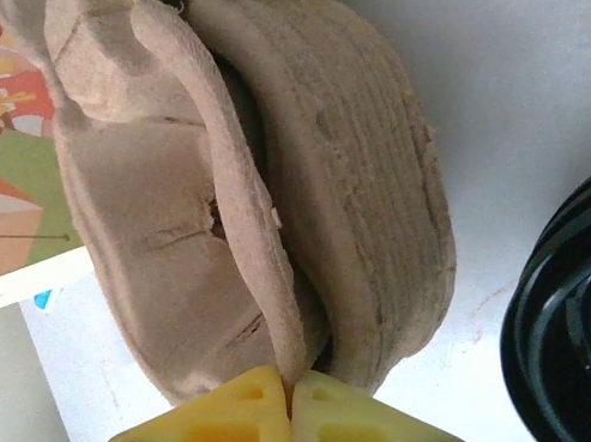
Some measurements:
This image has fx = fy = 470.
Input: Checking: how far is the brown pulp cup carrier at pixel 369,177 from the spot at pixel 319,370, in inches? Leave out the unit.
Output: 1.6
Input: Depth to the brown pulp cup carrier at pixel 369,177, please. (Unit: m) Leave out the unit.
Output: 0.094
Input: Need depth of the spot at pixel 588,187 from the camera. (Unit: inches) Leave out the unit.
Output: 4.3
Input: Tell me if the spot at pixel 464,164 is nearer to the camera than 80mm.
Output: Nope.
